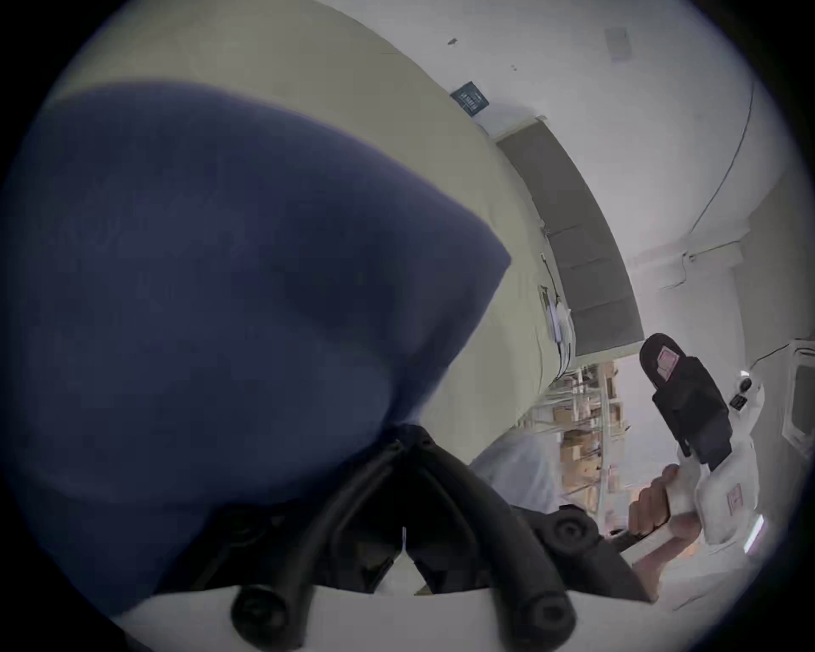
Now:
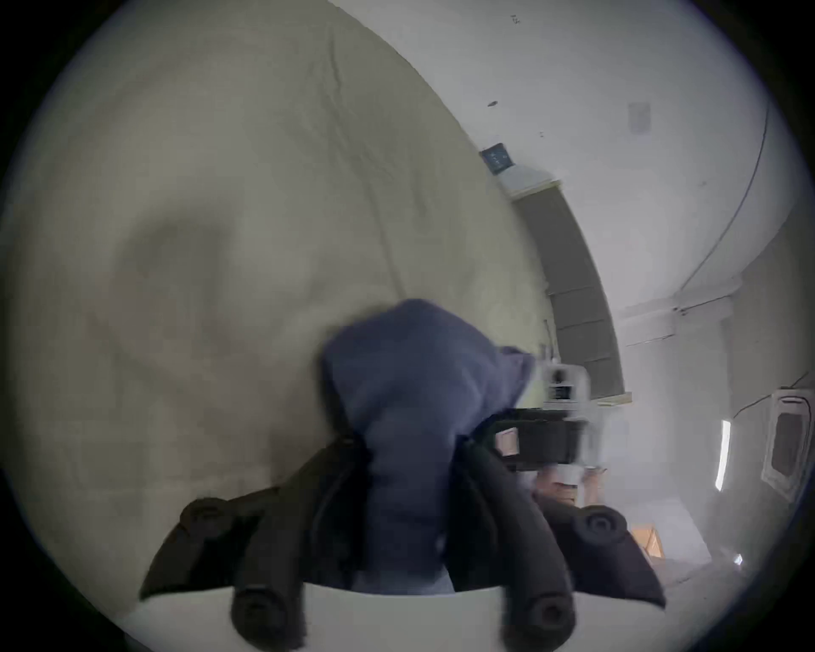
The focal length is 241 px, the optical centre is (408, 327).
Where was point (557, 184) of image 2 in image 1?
[541, 119]
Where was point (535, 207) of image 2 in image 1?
[520, 146]
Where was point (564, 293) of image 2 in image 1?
[563, 232]
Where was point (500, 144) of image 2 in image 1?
[470, 83]
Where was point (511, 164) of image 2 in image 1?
[486, 104]
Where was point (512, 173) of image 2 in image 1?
[490, 114]
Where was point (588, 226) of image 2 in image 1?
[584, 166]
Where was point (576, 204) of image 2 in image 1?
[566, 143]
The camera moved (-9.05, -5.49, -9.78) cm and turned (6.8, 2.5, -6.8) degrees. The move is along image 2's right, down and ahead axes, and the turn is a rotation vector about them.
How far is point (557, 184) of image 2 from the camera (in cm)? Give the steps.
Match in image 1: (541, 119)
Lens distortion: too large to triangulate
Estimated depth ≈ 104.3 cm
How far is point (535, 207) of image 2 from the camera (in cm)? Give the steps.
Match in image 1: (520, 146)
Lens distortion: too large to triangulate
Estimated depth ≈ 109.0 cm
